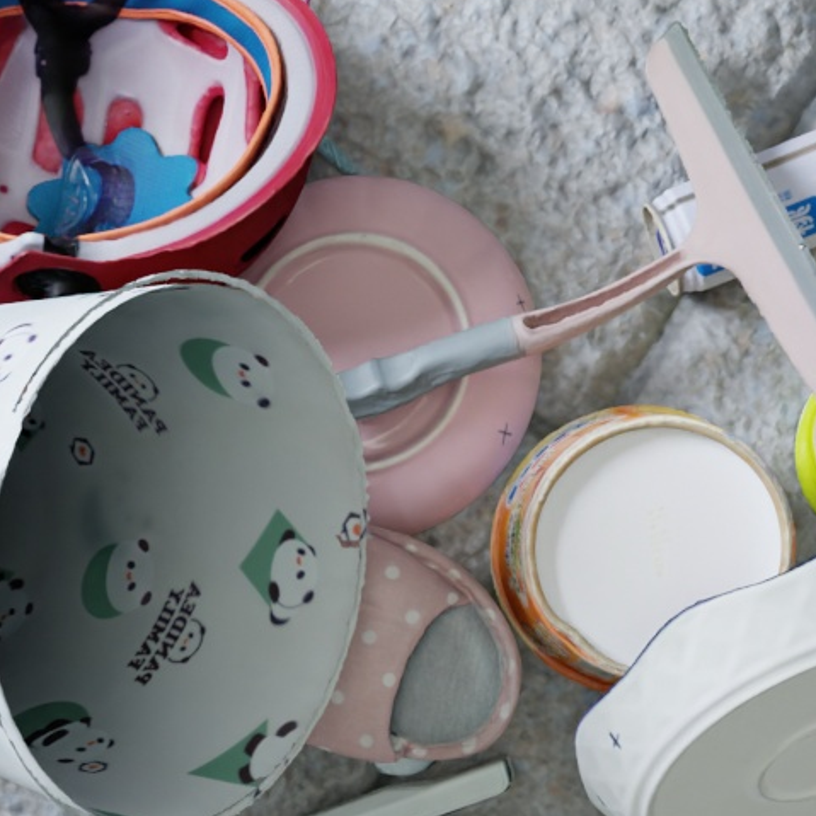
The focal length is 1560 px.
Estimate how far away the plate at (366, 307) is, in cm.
80.7
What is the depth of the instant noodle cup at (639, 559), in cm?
75.3
